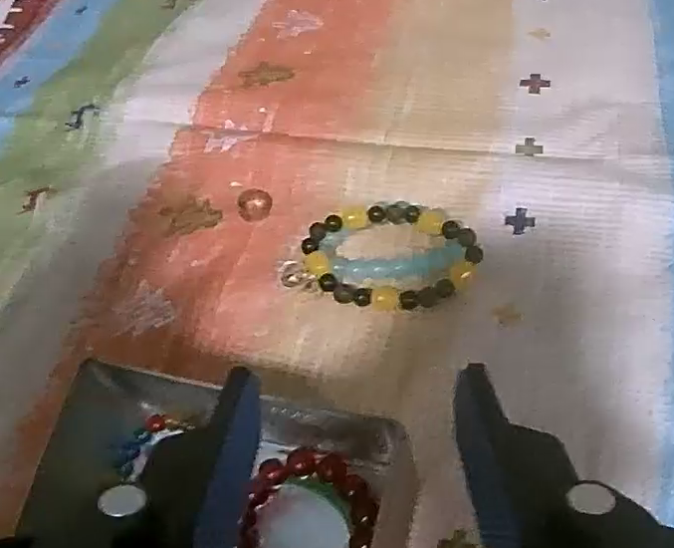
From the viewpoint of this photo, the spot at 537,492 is 8 centimeters away.
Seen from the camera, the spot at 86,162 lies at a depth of 41 centimeters.
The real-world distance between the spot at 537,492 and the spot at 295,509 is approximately 19 centimeters.
